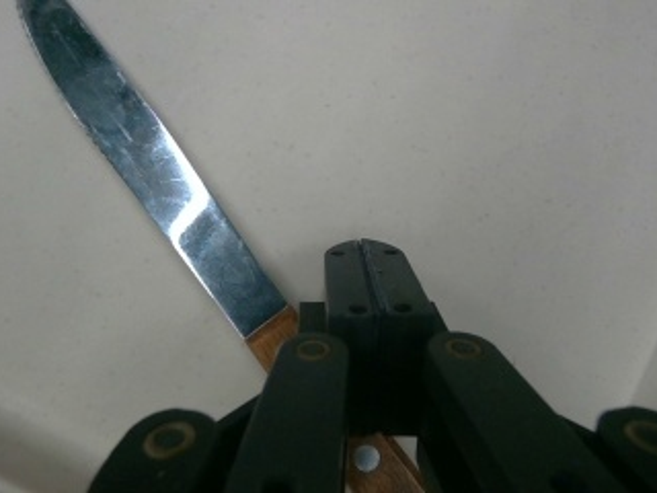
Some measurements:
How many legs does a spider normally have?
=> Eight legs
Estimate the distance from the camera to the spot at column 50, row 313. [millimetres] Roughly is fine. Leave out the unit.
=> 101
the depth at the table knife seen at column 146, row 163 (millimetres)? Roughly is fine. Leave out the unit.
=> 106
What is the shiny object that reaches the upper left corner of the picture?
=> It is the metal blade of a knife.
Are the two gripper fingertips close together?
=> Yes, the two fingertips are side by side with only a thin line between them.
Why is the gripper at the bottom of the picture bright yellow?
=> The gripper isn't bright yellow; it is a very dark, nearly black colour.
